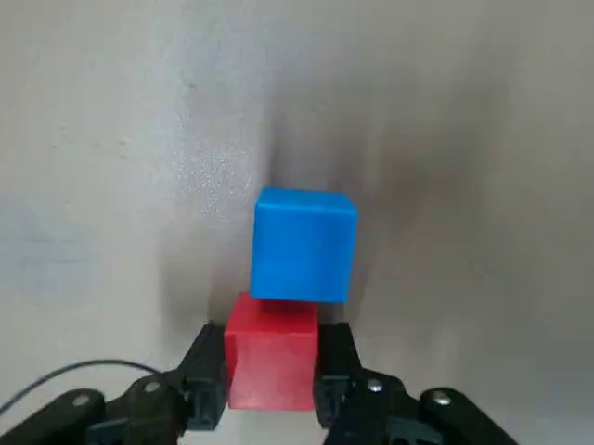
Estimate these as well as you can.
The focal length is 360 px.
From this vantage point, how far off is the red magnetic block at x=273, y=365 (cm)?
Its depth is about 12.6 cm.
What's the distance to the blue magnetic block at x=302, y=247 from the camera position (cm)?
Its depth is about 12.6 cm.
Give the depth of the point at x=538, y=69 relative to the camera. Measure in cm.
The camera is 14.4 cm from the point at x=538, y=69.
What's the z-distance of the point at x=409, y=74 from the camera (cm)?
That's 14.4 cm.
